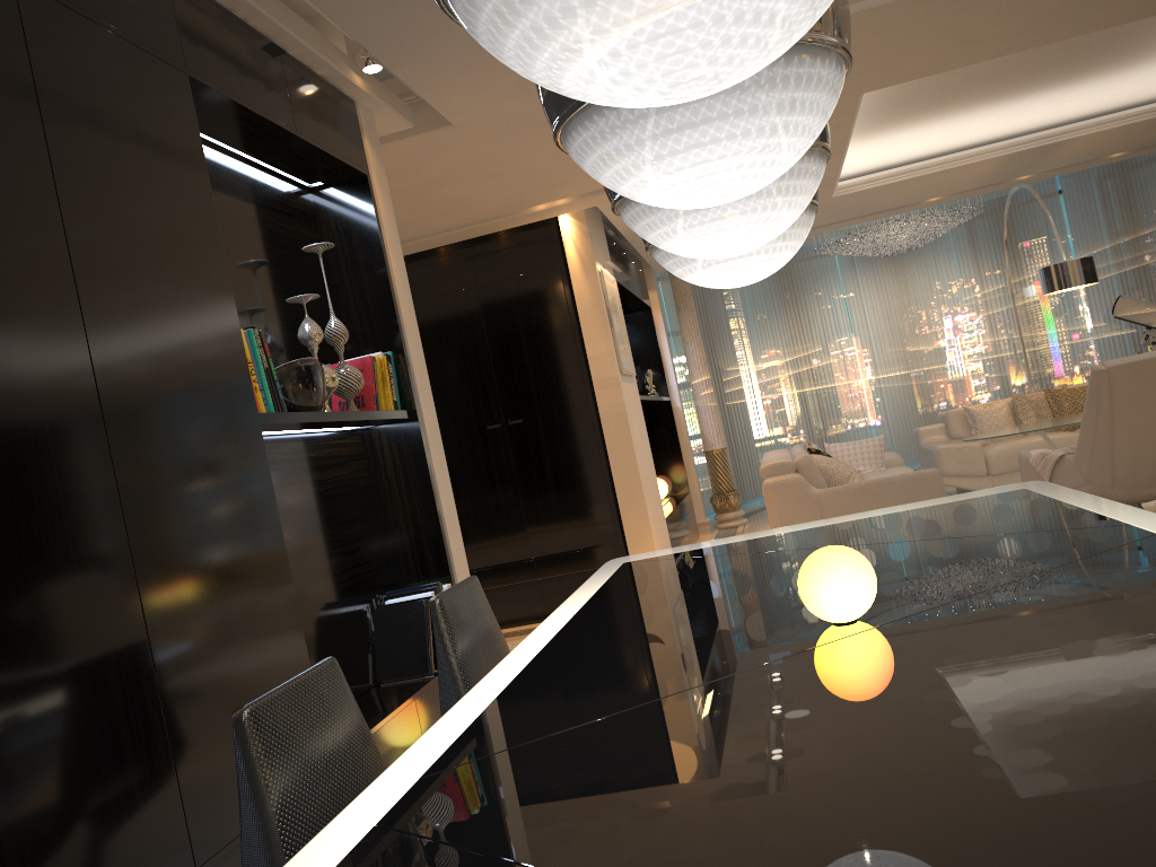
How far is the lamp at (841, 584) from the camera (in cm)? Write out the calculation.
Edges: (797, 584), (877, 584)
Physical size: about 13.0 cm
Apparent size = 877 - 797 = 80 px
Focal length: about 1000 px
Distance = focal length * physical size / apparent size = 1000 * 13.0 / 80 = 162.5 cm
